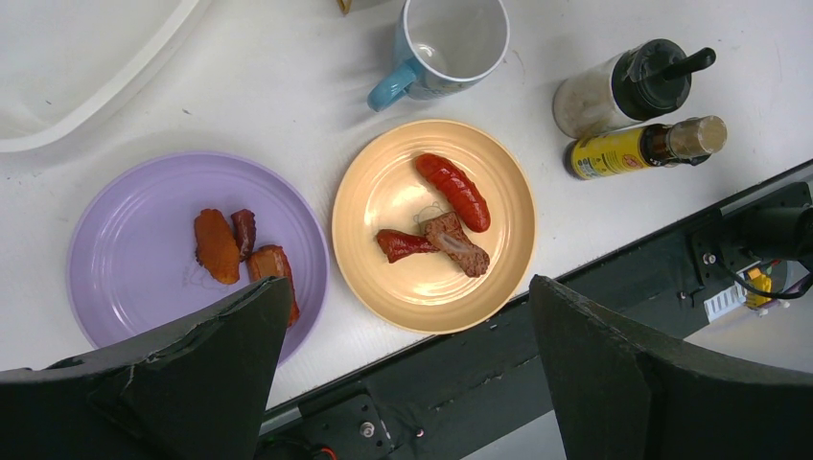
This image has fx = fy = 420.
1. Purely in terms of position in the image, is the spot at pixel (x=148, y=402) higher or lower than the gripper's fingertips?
lower
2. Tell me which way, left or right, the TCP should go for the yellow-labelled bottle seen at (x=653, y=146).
right
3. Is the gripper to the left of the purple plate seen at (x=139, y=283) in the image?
nope
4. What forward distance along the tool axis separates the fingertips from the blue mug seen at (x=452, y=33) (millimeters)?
approx. 285 mm
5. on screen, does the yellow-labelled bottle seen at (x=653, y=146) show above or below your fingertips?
above
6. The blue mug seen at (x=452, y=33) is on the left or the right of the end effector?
right
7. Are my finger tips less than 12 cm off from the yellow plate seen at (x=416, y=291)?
nope
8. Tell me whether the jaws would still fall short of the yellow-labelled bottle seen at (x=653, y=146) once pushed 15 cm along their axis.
yep
